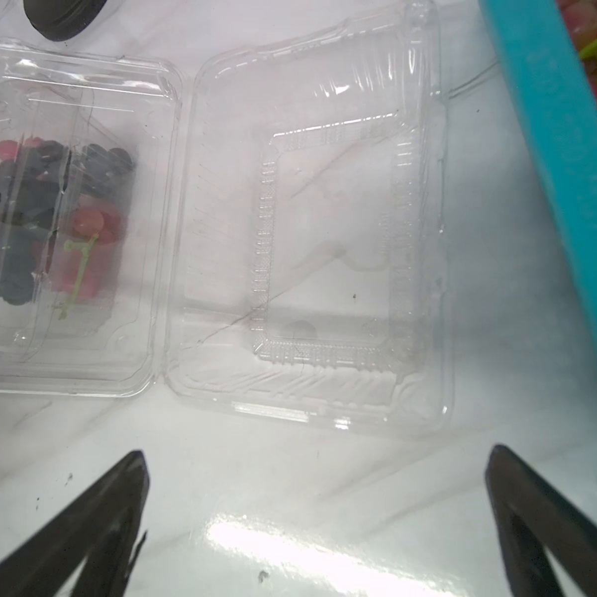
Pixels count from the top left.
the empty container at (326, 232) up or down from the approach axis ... up
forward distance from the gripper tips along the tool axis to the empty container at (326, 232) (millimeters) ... 136
